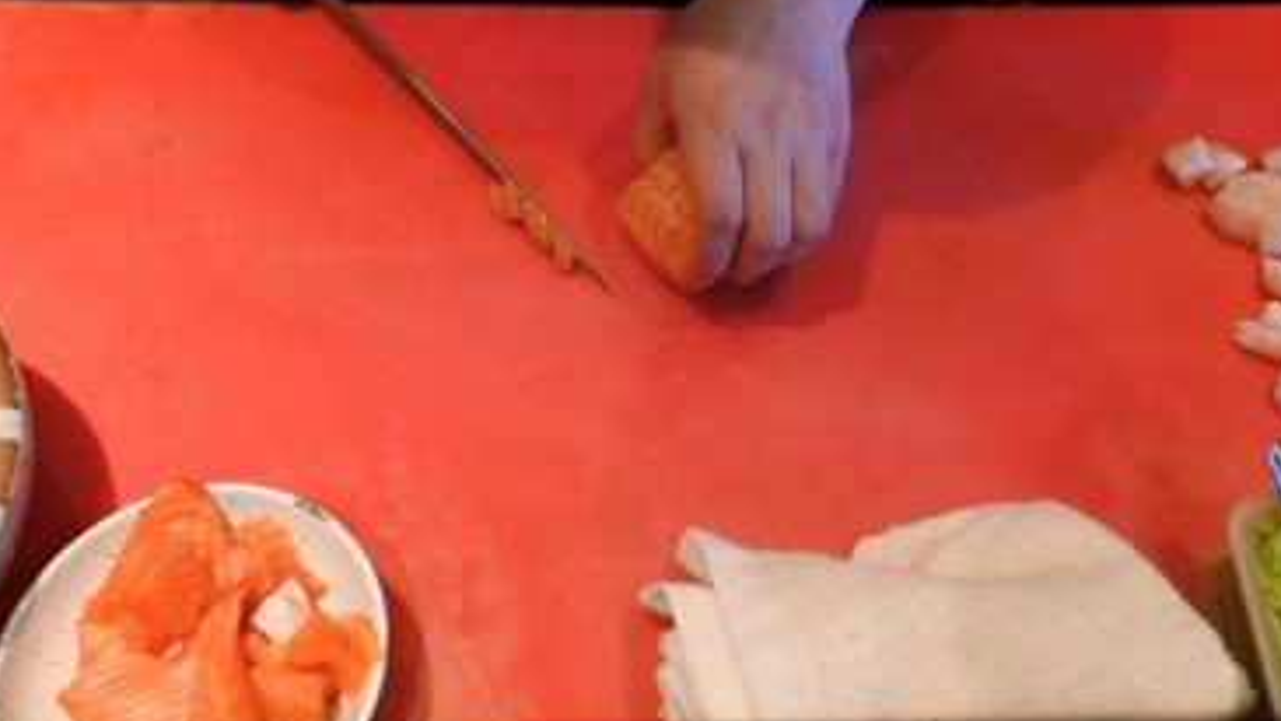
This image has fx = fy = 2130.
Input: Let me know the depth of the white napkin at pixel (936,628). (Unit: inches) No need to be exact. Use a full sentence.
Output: The estimated depth of the white napkin at pixel (936,628) from the camera is 30 in.
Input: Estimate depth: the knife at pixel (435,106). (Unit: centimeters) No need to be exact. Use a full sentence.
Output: Along the camera's viewing axis, the knife at pixel (435,106) is 99 cm out.
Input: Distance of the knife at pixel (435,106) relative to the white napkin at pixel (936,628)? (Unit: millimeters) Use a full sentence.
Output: A straight line from the white napkin at pixel (936,628) to the knife at pixel (435,106) would be 364 mm long.
